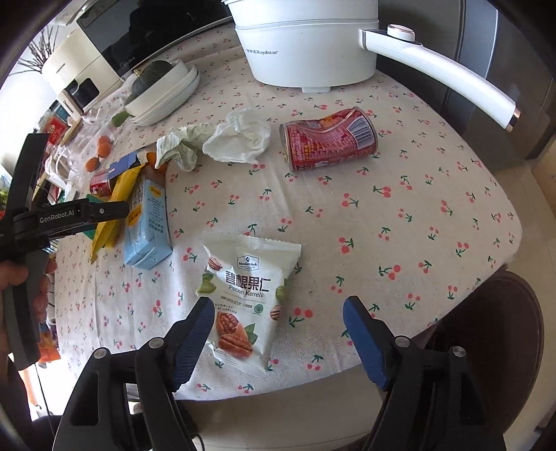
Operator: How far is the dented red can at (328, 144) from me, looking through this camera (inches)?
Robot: 6.4 in
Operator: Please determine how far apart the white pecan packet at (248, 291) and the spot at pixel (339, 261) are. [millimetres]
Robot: 72 mm
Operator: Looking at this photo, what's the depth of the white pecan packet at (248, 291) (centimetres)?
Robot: 15.0 cm
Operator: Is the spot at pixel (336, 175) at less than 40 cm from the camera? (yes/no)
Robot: yes
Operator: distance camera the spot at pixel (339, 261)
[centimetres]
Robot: 15.8 cm
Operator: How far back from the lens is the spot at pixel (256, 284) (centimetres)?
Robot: 15.0 cm
